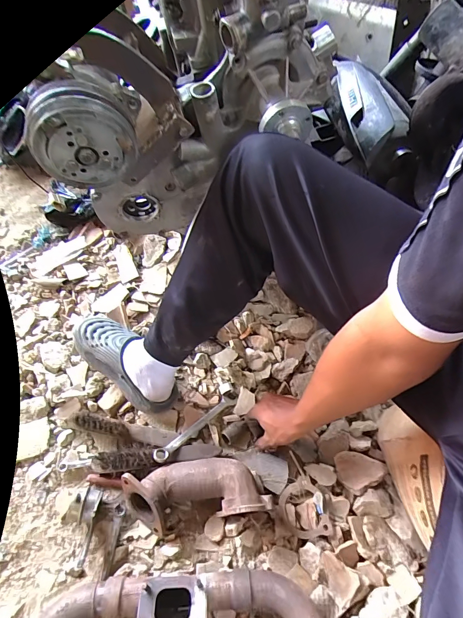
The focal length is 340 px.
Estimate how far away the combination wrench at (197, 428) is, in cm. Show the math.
Edge pixels: (154, 460), (232, 400)
True span parallel to the image plane ≈ 19.7 cm
Apparent span = √((232 − 154)² + (460 − 400)²) = 98 px
Distance from the camera = focal length × true span ÷ apparent span = 340 × 19.7 ÷ 98 = 68.3 cm
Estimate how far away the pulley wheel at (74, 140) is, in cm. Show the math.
Edge pixels: (25, 136), (136, 136)
True span parallel to the image plane ≈ 13.8 cm
Apparent span = 136 − 25 = 111 px
Distance from the camera = focal length × true span ÷ apparent span = 340 × 13.8 ÷ 111 = 42.3 cm
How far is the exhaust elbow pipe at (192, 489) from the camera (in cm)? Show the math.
Edge pixels: (129, 509), (254, 476)
True span parallel to the image plane ≈ 22.1 cm
Apparent span = √((254 − 129)² + (509 − 476)²) = 129 px
Distance from the camera = focal length × true span ÷ apparent span = 340 × 22.1 ÷ 129 = 58.2 cm
